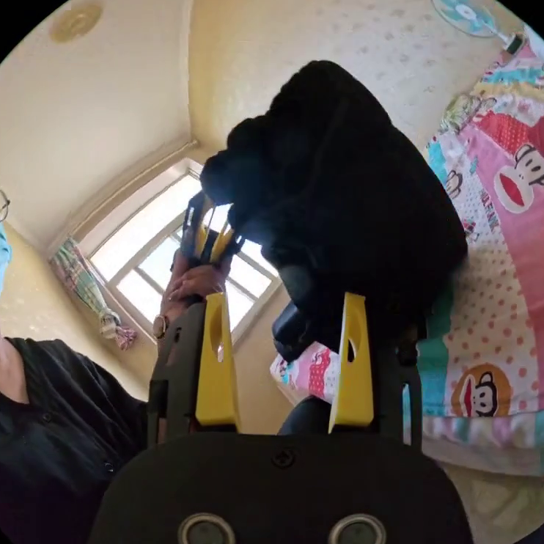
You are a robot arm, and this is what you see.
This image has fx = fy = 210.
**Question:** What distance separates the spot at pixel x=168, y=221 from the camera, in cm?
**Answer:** around 232.4 cm

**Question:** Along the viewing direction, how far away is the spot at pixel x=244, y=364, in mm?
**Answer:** around 1599 mm

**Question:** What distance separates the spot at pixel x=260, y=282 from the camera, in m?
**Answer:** around 2.153 m

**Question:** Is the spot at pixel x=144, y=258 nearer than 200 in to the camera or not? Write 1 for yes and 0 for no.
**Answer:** 1

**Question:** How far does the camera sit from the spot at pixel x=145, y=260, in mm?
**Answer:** around 2095 mm

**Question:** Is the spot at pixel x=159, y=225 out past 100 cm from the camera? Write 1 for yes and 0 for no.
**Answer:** 1

